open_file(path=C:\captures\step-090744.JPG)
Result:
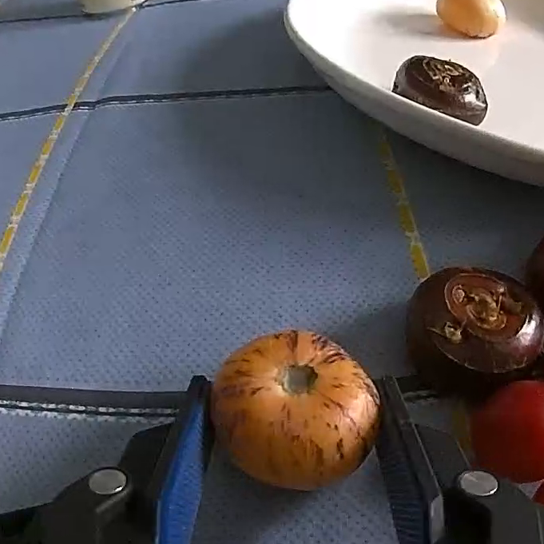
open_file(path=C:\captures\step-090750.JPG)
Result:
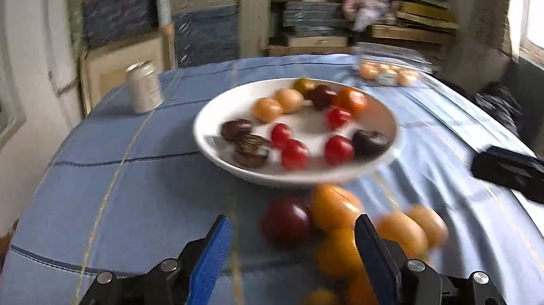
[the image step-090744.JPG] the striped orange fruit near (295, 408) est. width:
3.6 centimetres
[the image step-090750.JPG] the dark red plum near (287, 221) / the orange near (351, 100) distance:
20.3 centimetres
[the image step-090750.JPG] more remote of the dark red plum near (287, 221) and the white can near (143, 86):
the white can
